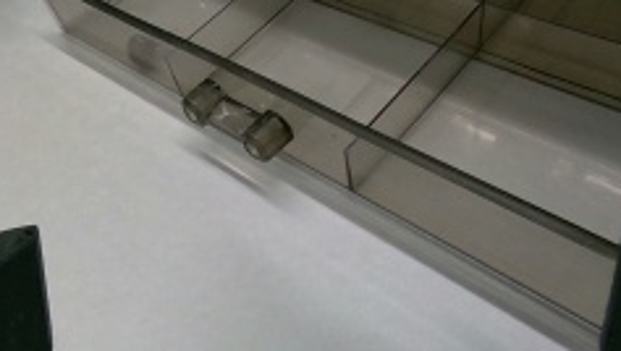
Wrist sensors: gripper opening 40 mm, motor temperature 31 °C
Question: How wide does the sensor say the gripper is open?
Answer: 40 mm

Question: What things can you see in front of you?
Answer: A smoky see-through divided container and dark gripper fingers

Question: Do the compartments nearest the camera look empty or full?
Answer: They look empty.

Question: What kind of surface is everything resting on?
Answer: A plain white surface

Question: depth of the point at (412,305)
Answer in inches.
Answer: 5.3 inches

